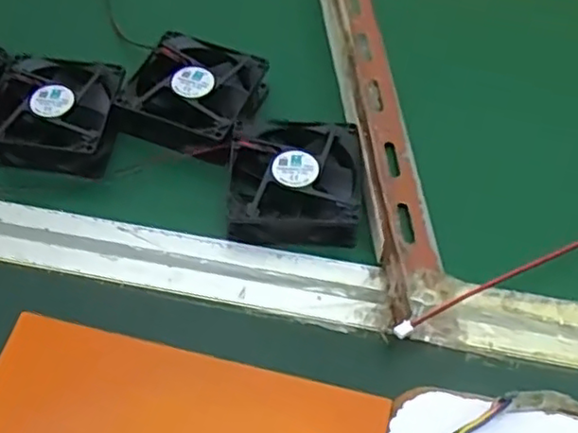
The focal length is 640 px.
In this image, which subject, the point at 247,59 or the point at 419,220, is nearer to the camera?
the point at 419,220

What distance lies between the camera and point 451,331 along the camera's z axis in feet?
1.184

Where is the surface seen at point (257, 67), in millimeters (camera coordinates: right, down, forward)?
(-23, -98, 453)

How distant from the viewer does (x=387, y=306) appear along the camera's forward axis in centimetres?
36.9

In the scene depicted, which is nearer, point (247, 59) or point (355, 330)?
point (355, 330)

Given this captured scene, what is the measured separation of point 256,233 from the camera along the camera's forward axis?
0.390 m

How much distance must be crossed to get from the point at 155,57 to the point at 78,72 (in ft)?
0.180

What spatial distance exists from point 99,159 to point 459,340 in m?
0.253

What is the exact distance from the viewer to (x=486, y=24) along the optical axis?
1.829ft

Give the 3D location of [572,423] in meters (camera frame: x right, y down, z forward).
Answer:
(0.142, 0.105, 0.317)

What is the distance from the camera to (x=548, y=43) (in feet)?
1.829

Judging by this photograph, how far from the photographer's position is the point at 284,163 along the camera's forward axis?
0.401m

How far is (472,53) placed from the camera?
0.552 metres

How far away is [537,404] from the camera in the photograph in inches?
12.48

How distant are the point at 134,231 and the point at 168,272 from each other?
3.8 centimetres

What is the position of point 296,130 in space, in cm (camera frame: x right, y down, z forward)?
(0.4, -5.2, 42.2)

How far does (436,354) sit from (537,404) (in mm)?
60

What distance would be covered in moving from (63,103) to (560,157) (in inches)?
15.27

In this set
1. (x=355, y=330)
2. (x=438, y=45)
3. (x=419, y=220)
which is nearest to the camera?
(x=355, y=330)

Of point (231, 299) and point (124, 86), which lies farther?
point (124, 86)

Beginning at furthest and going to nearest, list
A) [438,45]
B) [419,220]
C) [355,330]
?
[438,45] → [419,220] → [355,330]

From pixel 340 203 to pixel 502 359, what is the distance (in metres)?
0.131

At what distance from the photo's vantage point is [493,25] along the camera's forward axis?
55.8cm
